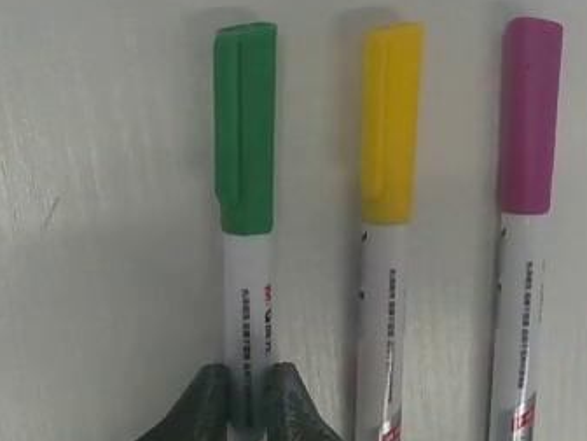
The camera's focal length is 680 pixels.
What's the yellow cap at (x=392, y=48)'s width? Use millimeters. About 11 millimeters
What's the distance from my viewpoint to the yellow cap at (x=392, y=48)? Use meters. About 0.135 meters
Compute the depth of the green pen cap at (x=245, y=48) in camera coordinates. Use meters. About 0.126 meters
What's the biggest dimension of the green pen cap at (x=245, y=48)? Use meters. About 0.040 meters
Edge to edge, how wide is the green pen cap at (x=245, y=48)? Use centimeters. About 1.1 centimeters
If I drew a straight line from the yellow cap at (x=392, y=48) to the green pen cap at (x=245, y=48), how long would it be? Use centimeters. About 3.0 centimeters
